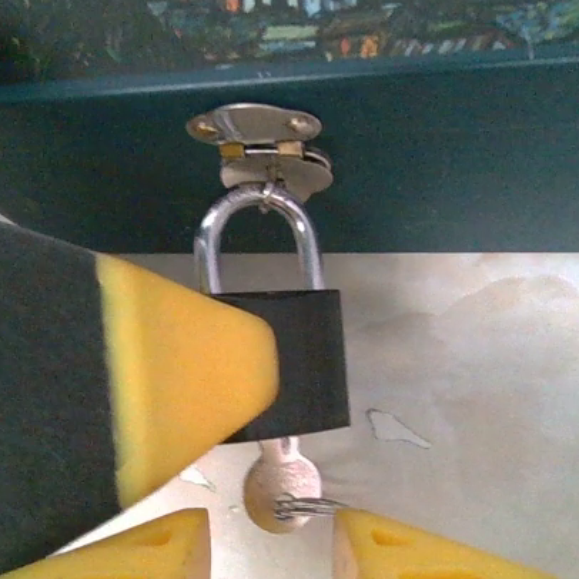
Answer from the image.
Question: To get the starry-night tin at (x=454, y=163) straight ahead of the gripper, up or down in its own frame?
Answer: up

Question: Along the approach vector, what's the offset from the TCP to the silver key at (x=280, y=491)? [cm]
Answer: 2.0

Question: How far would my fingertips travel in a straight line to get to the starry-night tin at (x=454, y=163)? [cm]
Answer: 7.5

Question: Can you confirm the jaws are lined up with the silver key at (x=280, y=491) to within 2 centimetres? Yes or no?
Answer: Yes

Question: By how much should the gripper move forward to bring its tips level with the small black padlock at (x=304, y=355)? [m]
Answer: 0.027

